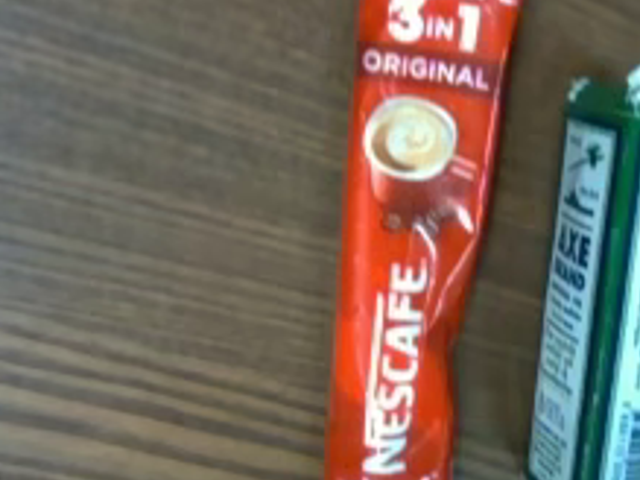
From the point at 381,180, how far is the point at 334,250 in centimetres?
2.1

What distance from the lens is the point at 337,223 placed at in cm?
20.7

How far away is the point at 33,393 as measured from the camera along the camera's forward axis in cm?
20.8

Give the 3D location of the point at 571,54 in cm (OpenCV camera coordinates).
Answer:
(5.4, -4.1, 20.4)

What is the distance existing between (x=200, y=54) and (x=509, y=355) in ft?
0.305

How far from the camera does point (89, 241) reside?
202mm

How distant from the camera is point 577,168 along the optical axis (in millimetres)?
195

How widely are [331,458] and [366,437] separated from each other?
1.1 centimetres

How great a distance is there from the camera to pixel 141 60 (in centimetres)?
19.5

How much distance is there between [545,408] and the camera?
0.209m

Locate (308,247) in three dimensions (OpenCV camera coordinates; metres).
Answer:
(-0.002, 0.002, 0.207)

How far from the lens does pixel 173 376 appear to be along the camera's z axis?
210 millimetres

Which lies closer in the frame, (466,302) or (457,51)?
(457,51)

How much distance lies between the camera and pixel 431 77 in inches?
7.53

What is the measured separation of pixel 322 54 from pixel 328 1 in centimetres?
1.0

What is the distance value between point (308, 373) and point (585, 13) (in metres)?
0.099

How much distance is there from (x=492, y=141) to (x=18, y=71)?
8.8 centimetres

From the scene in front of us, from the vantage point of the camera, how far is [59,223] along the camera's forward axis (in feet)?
0.657

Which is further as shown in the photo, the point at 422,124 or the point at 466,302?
the point at 466,302

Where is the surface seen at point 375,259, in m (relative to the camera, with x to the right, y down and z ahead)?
(0.012, 0.004, 0.199)
